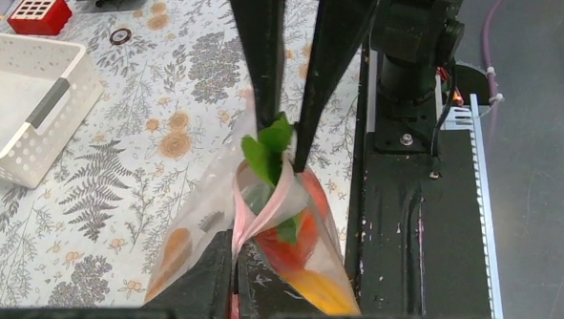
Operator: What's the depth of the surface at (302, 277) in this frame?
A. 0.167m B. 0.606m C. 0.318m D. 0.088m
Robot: A. 0.167m
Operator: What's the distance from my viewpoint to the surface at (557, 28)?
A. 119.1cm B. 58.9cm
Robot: B. 58.9cm
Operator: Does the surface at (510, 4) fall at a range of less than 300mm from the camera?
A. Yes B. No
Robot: B. No
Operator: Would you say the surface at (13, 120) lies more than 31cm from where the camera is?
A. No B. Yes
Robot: B. Yes
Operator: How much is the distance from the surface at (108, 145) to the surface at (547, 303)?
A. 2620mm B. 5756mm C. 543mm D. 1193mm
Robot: C. 543mm
